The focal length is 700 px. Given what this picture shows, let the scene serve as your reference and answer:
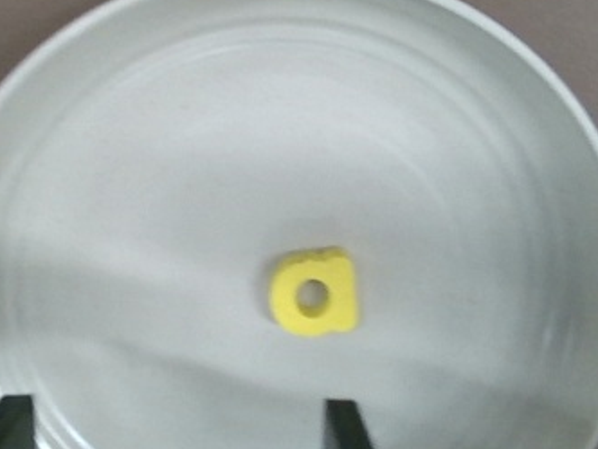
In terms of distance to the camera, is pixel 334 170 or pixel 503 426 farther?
pixel 503 426

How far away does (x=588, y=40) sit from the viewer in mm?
206

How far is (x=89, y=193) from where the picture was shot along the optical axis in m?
0.20

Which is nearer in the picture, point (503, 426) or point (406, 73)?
point (406, 73)

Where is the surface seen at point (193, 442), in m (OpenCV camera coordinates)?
(-0.034, 0.070, 0.228)

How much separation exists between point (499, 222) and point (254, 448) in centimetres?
10.5

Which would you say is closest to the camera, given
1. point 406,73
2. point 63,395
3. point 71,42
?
point 71,42

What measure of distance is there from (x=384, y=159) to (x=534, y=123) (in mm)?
41

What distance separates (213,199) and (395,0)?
0.248 ft

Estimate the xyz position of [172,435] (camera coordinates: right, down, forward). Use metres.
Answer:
(-0.041, 0.068, 0.226)

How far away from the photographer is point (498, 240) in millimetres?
215

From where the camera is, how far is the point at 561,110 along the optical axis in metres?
0.19

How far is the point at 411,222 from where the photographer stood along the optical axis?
0.21 meters

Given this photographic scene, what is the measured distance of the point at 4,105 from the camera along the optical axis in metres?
0.17

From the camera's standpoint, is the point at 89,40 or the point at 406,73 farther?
the point at 406,73

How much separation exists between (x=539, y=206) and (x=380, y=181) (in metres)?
0.04

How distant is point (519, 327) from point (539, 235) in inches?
1.18

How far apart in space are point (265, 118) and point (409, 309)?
2.93 inches

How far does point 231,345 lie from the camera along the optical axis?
21.9 cm

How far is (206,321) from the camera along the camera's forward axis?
0.22 meters

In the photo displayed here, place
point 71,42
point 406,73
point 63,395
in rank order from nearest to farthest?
point 71,42, point 406,73, point 63,395

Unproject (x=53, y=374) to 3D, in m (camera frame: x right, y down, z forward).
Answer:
(-0.077, 0.047, 0.214)

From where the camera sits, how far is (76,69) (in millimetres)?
177
